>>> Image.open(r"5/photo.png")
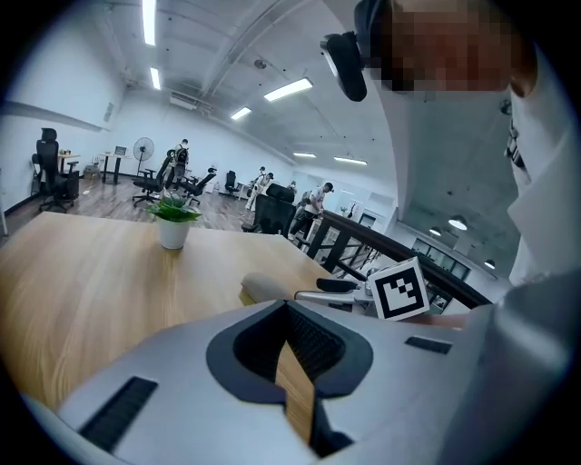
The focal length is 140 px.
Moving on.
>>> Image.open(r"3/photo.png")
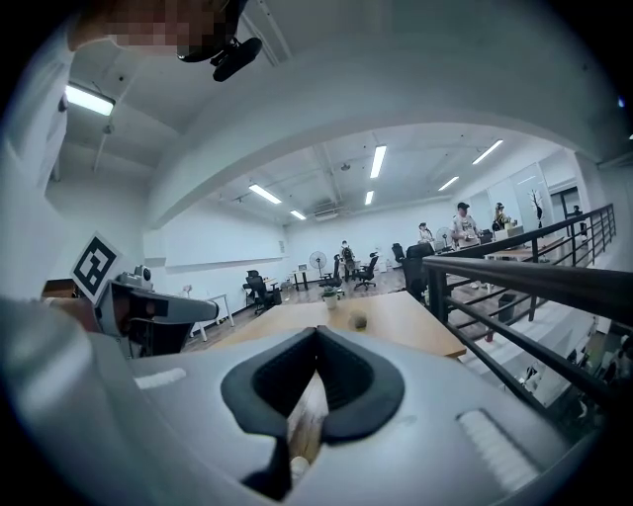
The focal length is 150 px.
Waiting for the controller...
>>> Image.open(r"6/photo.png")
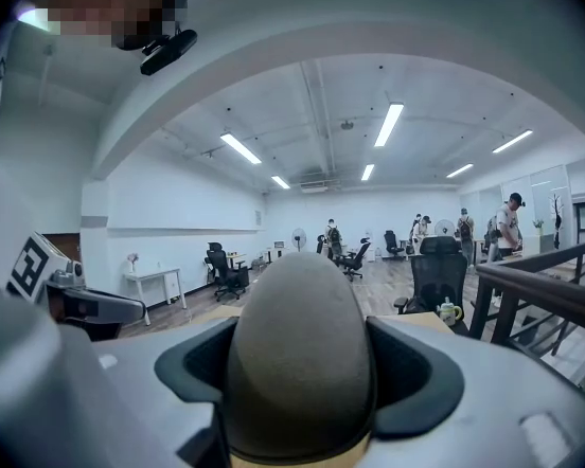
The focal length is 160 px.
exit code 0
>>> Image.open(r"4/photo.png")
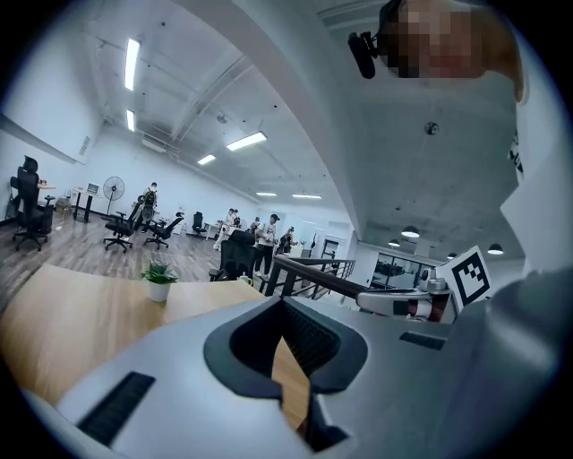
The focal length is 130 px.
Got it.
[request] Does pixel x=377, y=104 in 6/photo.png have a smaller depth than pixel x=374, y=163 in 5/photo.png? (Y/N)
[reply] Y.
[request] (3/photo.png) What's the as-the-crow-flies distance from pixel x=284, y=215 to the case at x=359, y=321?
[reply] About 5.90 meters.
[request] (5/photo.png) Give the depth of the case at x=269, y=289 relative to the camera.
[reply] About 0.31 meters.
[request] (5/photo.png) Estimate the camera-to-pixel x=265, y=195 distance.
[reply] About 1.57 meters.
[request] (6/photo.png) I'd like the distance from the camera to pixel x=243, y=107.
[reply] About 2.31 meters.
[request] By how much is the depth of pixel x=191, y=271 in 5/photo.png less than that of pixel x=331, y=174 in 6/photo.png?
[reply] 5.15 meters.
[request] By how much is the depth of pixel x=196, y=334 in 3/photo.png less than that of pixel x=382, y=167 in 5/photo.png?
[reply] 1.91 meters.
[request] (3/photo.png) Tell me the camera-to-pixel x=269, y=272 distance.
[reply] About 5.28 meters.
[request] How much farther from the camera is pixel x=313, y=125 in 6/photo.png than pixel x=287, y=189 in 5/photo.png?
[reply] 1.23 meters.
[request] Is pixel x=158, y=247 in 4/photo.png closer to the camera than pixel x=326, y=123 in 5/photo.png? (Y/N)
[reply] Y.
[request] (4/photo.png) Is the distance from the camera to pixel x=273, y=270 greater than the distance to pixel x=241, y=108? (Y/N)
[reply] N.
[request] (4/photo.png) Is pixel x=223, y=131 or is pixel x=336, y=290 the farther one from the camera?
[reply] Pixel x=223, y=131.
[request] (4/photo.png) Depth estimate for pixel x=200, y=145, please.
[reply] About 4.08 meters.
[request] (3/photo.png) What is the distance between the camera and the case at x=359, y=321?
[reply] About 0.71 meters.
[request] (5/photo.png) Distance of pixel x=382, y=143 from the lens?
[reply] About 3.23 meters.
